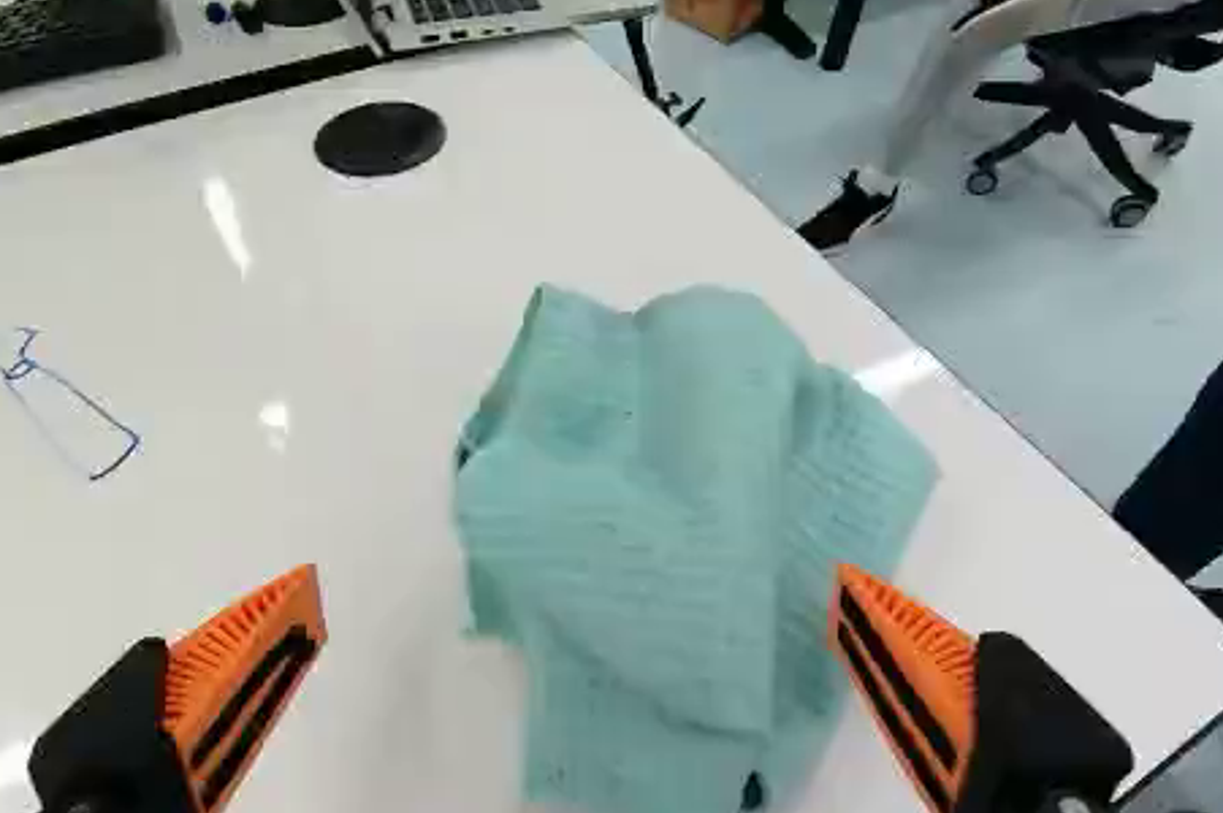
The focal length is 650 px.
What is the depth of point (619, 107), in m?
0.47
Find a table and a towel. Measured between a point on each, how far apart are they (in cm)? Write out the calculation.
Table: at (1048, 605), depth ≈ 25.8 cm
Towel: at (654, 535), depth ≈ 22.2 cm
Offset in the image plane ≈ 16.6 cm
Depth offset = 25.8 − 22.2 = 3.6 cm
Straight-line distance = √(offset in the image plane² + depth offset²) = √(16.6² + 3.6²) = 17.0 cm
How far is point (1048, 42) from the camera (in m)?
1.36
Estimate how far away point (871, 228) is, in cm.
159.4
